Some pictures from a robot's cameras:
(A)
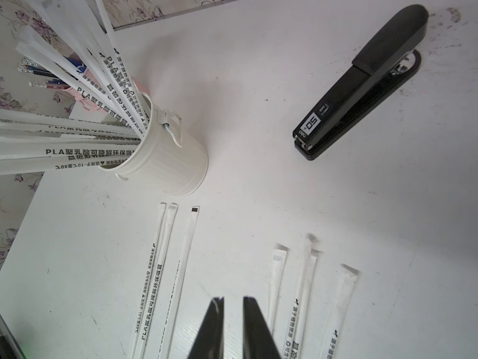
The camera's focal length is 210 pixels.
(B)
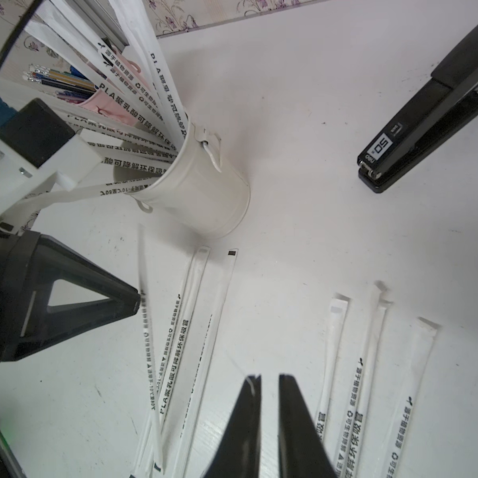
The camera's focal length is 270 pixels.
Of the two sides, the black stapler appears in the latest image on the right.
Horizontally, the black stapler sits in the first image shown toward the right.
